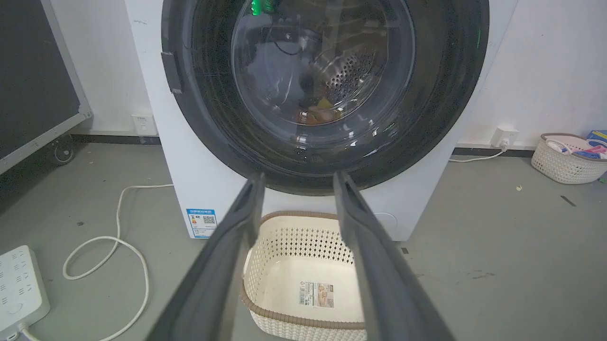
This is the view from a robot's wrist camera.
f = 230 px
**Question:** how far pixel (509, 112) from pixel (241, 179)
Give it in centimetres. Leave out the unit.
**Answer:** 124

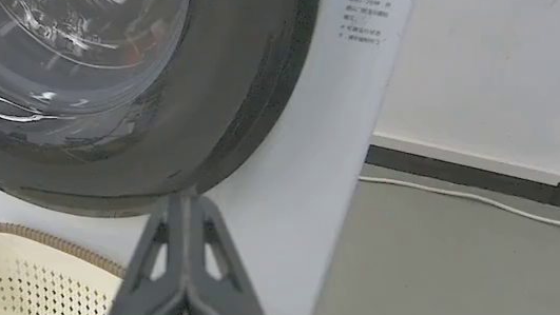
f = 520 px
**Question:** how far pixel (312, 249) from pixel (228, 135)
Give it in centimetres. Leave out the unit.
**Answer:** 17

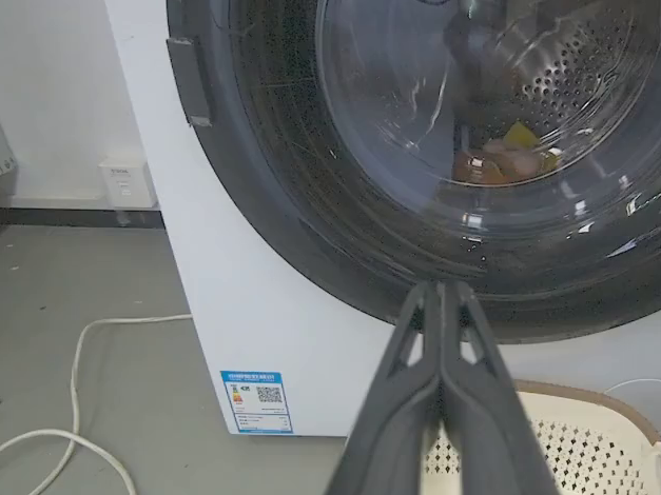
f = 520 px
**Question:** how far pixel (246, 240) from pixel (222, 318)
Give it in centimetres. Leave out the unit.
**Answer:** 10

